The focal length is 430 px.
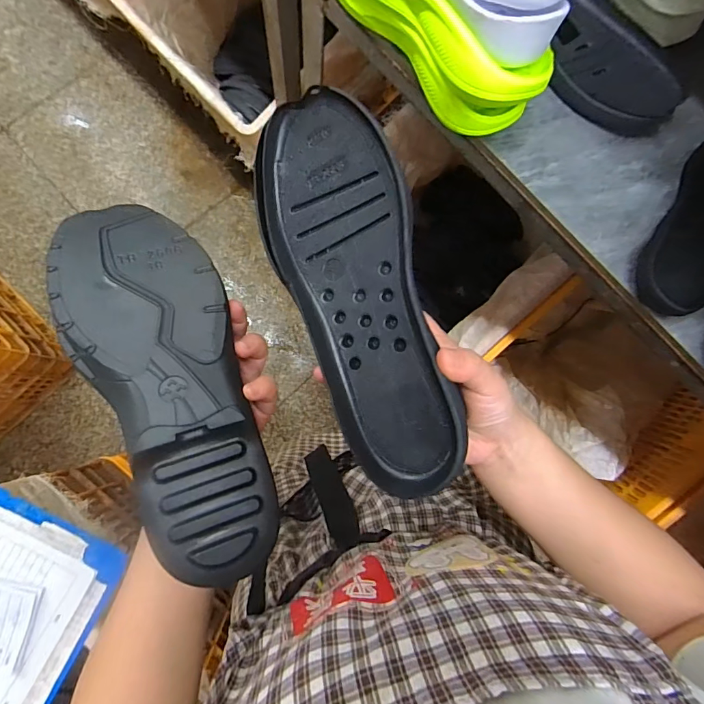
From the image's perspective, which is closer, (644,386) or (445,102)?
(445,102)

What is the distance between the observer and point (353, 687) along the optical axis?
20.0 cm

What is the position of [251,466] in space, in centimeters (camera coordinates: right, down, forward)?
(-6.4, 7.3, 27.6)

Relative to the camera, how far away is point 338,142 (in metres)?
0.291

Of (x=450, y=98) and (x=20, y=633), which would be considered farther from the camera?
(x=20, y=633)

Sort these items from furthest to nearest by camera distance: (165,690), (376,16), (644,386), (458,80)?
(644,386) > (376,16) > (458,80) > (165,690)

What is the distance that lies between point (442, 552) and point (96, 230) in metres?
0.322

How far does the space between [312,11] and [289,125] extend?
1.059 feet

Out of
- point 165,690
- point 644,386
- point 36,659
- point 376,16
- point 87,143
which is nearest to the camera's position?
point 165,690

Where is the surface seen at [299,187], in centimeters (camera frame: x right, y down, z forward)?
(-3.7, -11.6, 30.6)

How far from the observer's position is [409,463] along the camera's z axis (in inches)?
11.13

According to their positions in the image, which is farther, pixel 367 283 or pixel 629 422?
pixel 629 422

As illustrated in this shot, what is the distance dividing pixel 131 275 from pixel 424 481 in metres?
0.229

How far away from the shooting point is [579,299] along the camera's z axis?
3.502 feet

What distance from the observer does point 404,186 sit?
0.889 feet

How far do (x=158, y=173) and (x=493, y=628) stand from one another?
154.5cm

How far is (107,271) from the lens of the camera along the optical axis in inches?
10.96

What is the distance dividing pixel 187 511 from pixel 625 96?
585mm

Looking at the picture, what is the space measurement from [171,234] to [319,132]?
0.123 m

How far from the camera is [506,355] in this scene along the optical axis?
1.172 m

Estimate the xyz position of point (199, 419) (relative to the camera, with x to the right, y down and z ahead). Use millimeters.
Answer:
(-93, 41, 265)

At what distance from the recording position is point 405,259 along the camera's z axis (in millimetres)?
271

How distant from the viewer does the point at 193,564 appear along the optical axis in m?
0.254
